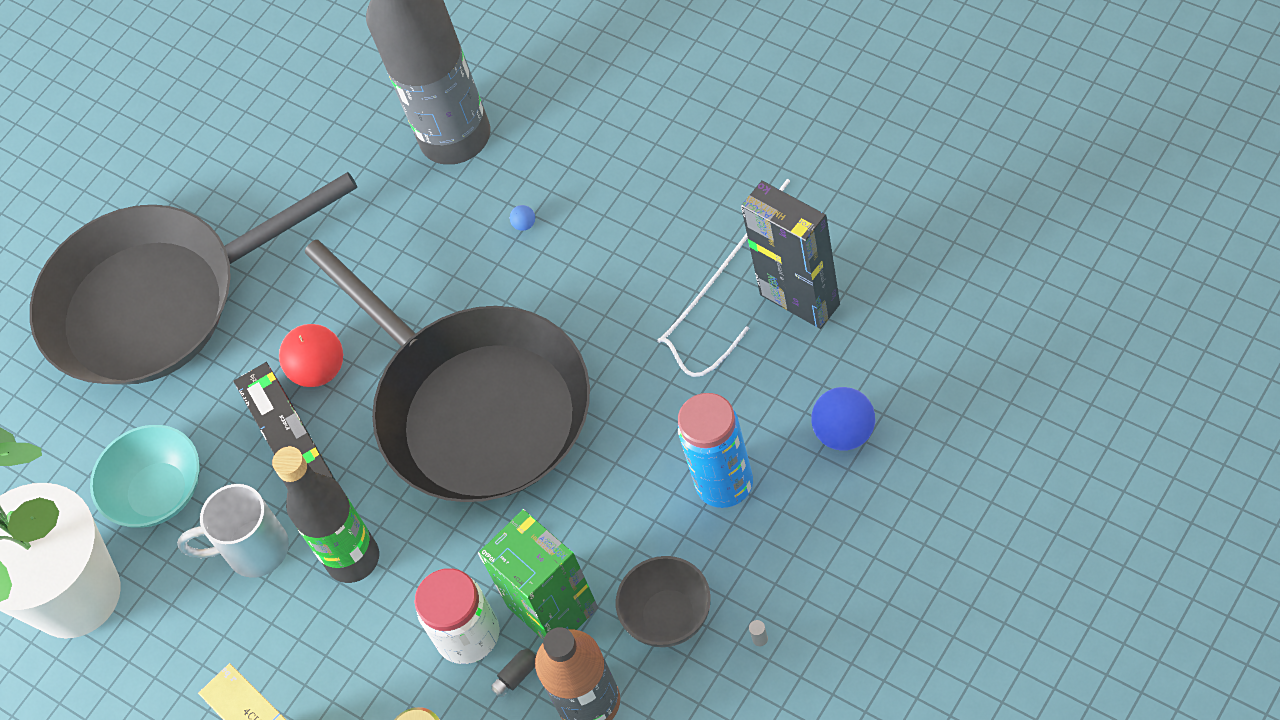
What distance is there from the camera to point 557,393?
7.674 ft

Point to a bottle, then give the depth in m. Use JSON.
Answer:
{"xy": [326, 519], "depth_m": 2.149}

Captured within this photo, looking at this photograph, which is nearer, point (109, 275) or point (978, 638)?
point (978, 638)

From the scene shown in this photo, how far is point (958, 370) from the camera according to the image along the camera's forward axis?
7.476 ft

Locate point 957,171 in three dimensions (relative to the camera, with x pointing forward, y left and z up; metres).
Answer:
(2.402, -0.357, 0.212)

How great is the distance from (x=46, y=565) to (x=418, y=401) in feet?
1.426

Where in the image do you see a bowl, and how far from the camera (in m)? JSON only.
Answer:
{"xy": [663, 601], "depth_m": 2.197}

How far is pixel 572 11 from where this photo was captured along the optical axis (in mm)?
2605

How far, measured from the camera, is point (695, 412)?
213.1cm

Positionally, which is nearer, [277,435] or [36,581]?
[36,581]

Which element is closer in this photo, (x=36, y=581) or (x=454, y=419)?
(x=36, y=581)

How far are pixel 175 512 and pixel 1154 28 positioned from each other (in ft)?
4.034

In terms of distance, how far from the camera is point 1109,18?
97.33 inches

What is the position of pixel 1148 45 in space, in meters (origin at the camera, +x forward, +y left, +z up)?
(2.445, -0.582, 0.360)

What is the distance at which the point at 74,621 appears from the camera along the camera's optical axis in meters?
2.245

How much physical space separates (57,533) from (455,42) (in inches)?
27.03

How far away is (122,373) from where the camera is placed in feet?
8.018

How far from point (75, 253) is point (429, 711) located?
802 millimetres

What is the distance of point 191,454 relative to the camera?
2348 millimetres
